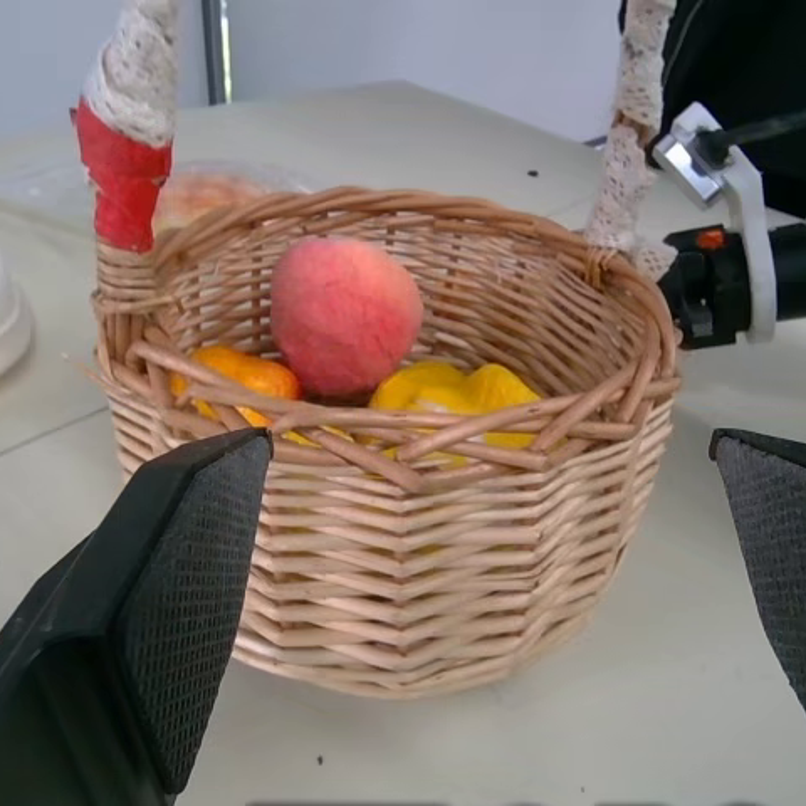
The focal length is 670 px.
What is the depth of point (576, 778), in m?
0.197
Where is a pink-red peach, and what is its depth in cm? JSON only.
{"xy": [345, 318], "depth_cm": 26.9}
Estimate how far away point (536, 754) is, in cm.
20.1
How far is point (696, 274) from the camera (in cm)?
29.4
